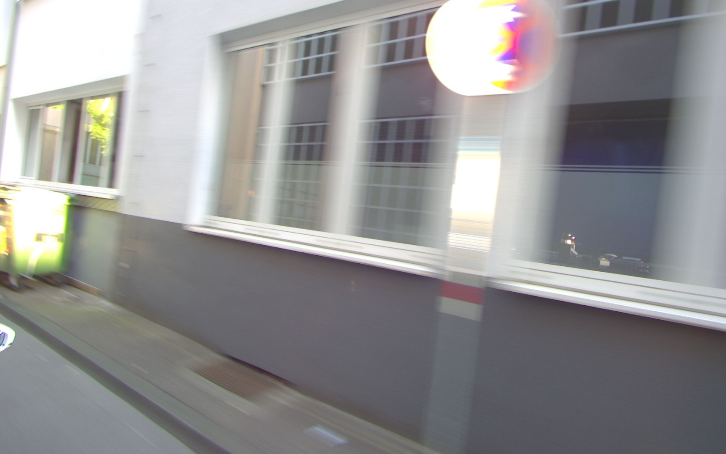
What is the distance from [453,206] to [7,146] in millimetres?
9346

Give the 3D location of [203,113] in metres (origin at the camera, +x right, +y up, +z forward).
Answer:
(-1.75, 1.29, 4.05)

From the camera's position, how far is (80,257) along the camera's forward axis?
5.48m

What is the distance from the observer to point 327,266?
3.06 metres

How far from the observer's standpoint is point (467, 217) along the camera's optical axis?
240 centimetres

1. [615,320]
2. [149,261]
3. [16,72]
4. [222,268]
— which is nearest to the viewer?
[615,320]

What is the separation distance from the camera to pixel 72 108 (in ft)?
22.3

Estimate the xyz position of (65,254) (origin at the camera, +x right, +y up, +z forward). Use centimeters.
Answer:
(-429, -25, 536)

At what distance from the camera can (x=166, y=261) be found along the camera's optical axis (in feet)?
13.8

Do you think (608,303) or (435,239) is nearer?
(608,303)

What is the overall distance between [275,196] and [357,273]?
1.24m

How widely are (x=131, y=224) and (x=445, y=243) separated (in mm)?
4085

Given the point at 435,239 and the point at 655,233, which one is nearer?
the point at 655,233

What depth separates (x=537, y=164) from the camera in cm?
241

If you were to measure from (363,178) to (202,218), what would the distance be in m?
2.10

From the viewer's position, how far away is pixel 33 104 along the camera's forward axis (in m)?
7.44

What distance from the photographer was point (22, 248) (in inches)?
192

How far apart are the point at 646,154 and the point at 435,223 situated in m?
1.30

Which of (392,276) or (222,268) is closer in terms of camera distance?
(392,276)

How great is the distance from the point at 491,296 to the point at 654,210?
1004 mm

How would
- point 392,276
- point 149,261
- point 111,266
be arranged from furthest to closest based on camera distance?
point 111,266, point 149,261, point 392,276

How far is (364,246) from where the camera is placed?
3.08 m

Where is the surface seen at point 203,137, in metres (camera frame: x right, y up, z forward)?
(-1.75, 1.04, 4.06)
